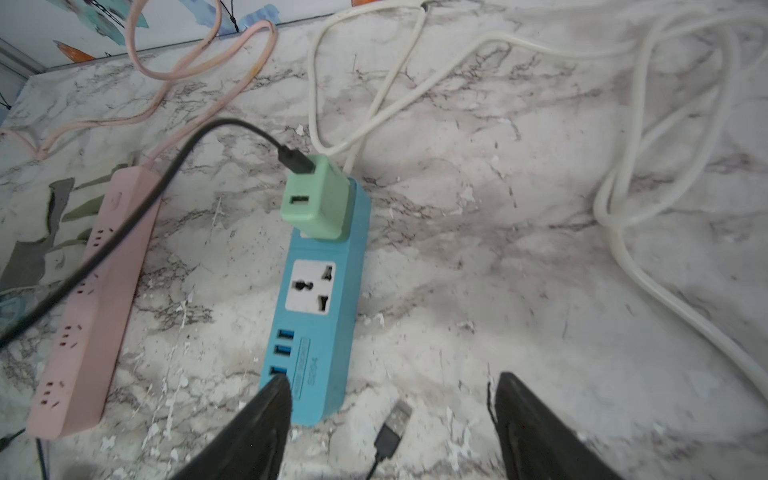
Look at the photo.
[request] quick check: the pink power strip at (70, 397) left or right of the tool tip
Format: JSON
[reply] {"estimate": "left"}
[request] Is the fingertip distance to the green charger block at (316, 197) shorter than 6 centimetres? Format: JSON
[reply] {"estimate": false}
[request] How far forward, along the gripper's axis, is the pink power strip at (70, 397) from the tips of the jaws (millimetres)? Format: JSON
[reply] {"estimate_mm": 75}
